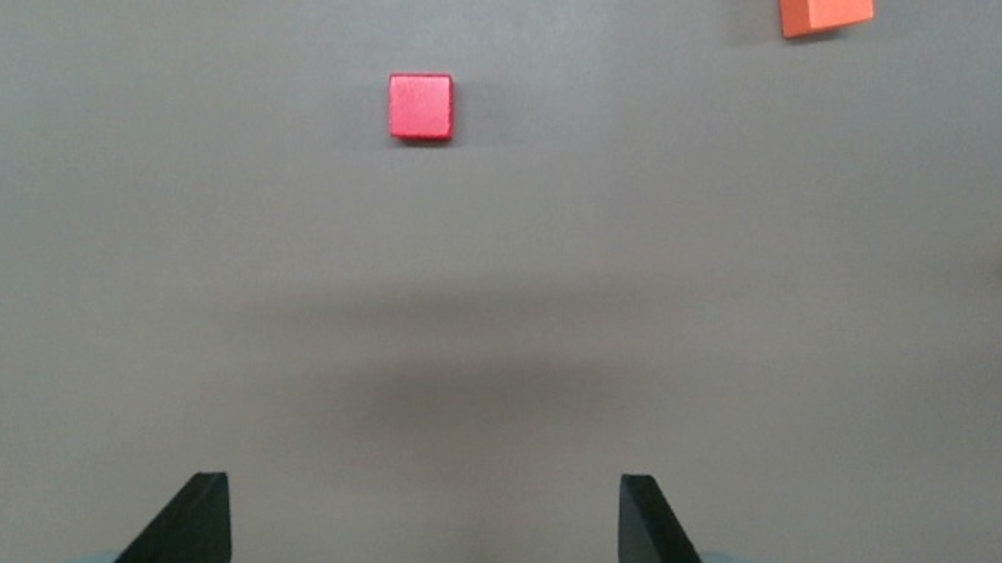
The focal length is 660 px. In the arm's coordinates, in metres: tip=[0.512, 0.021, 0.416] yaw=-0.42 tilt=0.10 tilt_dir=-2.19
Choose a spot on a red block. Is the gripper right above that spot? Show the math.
Red block: pixel (419, 96)
Going straight down, the gripper lands at: (465, 222)
Offset right in the image ≈ -0.033 m
Offset up in the image ≈ 0.107 m
Image right, in the arm's axes = (cos(yaw), sin(yaw)) = (cos(-0.42), sin(-0.42)) = (0.913, -0.408)
Image up, in the arm's axes = (-sin(yaw), cos(yaw)) = (0.408, 0.913)
Move = offset right · image right + offset up · image up = -0.033 · (0.913, -0.408) + 0.107 · (0.408, 0.913) = (0.014, 0.111) m
New position = tip + move = (0.512, 0.021) + (0.014, 0.111) = (0.526, 0.132) m
Length of the move = √(0.014² + 0.111²) = 0.112 m
Lined up (within 0.02 m)? 0.112 ≥ 0.02, so no
